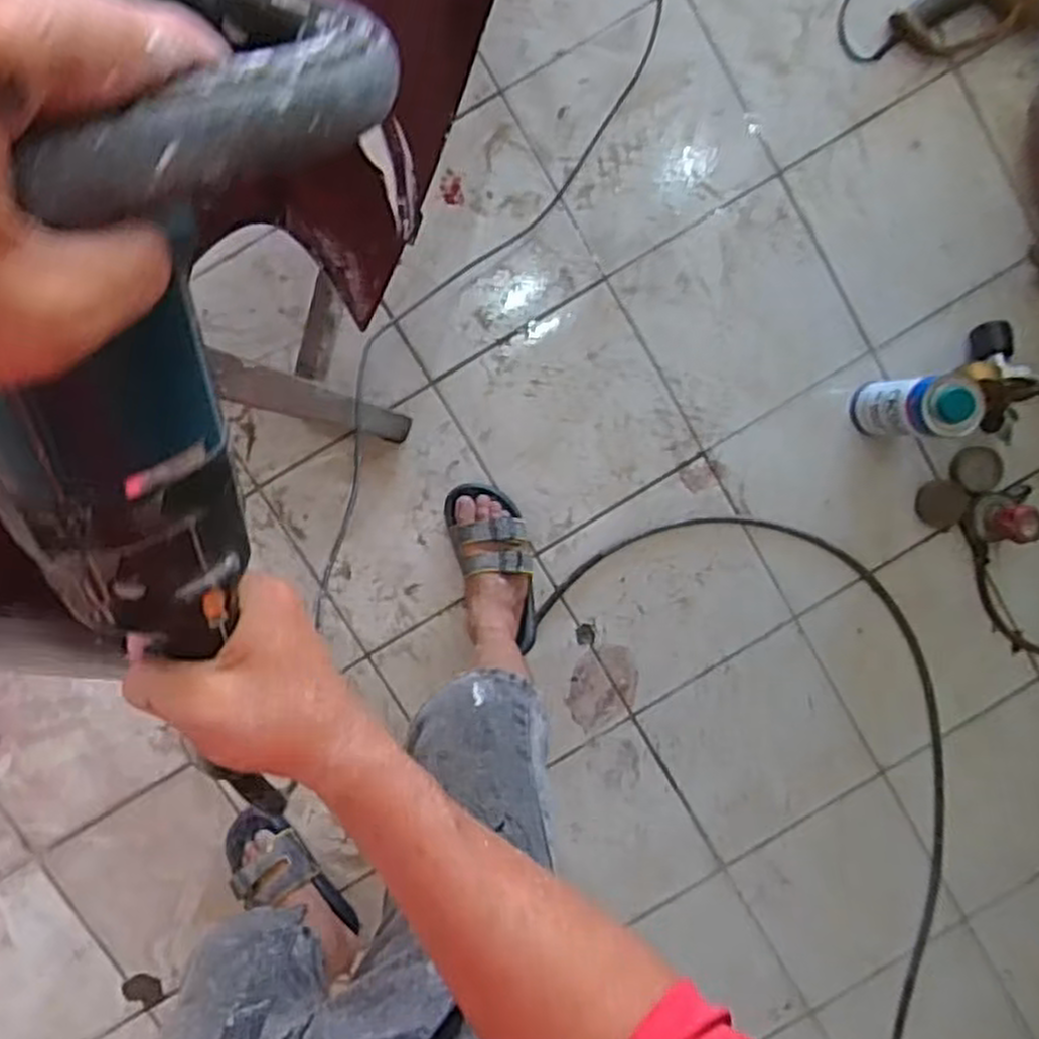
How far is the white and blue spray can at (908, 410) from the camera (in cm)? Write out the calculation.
Endpoints: (848, 406), (985, 406)
Actual span ≈ 18.8 cm
Apparent span = 985 - 848 = 137 px
Focal length ≈ 810 px
Distance from the camera = focal length * actual span / apparent span = 810 * 18.8 / 137 = 111.2 cm
